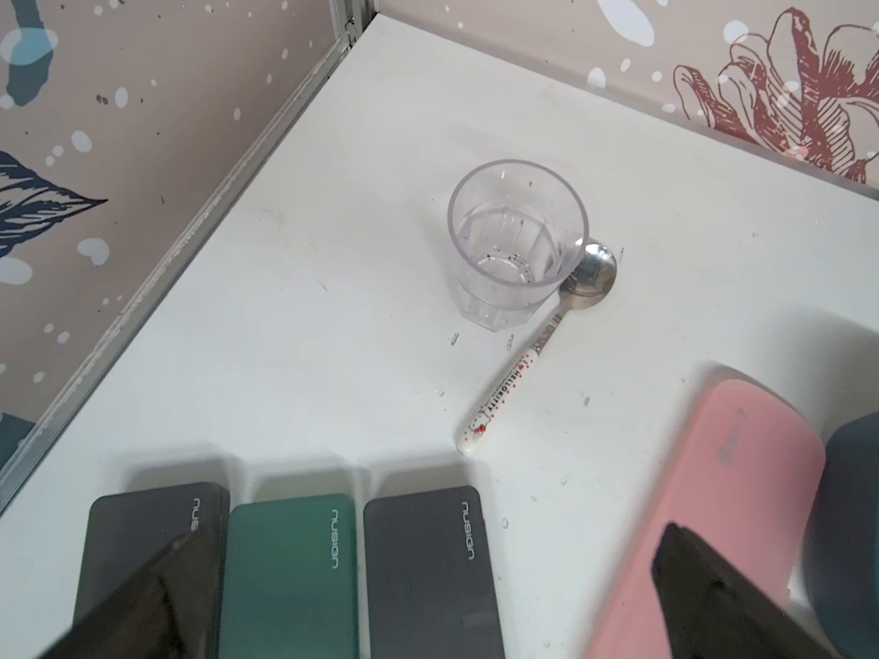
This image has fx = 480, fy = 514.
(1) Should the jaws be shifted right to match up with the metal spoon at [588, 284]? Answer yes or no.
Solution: yes
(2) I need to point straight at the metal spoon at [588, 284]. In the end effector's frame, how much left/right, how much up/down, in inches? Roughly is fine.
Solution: Shift 4 inches right and 3 inches down.
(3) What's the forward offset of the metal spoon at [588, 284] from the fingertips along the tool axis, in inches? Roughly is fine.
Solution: 10 inches.
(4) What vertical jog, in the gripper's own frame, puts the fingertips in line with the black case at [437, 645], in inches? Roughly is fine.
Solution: Go 7 inches down.
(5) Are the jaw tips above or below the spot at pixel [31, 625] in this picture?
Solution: The jaw tips appear above the spot at pixel [31, 625] in the picture.
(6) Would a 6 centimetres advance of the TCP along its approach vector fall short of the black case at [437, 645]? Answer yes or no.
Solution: yes
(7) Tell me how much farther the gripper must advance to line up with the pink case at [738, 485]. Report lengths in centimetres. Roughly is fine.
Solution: Around 14 centimetres forward.
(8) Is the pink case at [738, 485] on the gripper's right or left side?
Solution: Right.
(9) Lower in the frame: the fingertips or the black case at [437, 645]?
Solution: The black case at [437, 645] is lower in the frame.
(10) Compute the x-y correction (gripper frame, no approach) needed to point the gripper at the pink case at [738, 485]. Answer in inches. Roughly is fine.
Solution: You'd move 7 inches right and 6 inches down.
